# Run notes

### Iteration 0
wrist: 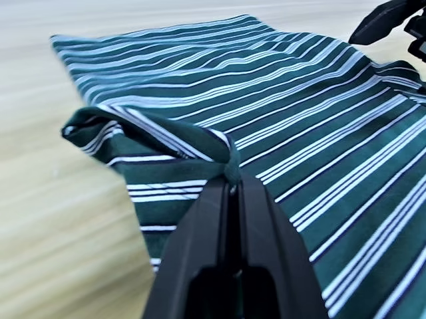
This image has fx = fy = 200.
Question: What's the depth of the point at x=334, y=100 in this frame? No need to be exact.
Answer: Close to 22 cm.

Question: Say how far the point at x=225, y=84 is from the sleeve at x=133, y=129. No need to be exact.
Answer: Best guess: 13 cm.

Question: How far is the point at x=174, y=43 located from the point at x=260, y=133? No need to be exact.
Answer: It comes to 18 cm.

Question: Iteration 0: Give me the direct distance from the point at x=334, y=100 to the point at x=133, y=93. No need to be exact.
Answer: Straight line: 21 cm.


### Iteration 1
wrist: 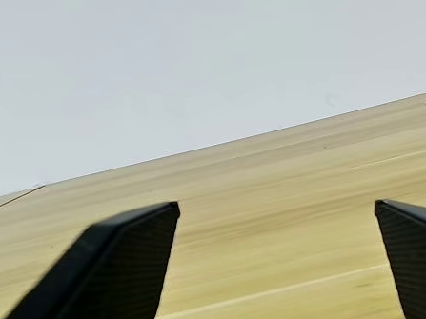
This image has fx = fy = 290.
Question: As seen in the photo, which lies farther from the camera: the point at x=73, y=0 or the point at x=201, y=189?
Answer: I think the point at x=73, y=0.

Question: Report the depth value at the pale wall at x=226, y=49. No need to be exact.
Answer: About 59 cm.

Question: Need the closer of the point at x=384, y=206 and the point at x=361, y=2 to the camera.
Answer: The point at x=384, y=206, it seems.

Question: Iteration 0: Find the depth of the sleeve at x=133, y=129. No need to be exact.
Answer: It's about 11 cm away.

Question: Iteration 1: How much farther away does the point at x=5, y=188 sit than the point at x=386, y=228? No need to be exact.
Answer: 61 cm, approximately.

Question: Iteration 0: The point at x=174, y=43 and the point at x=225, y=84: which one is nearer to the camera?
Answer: Should be the point at x=225, y=84.

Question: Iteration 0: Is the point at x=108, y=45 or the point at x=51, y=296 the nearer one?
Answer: The point at x=51, y=296 is closest.

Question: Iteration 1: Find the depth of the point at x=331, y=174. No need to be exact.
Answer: 33 cm or so.

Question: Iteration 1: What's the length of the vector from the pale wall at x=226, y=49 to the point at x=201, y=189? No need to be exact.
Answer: Estimated: 31 cm.

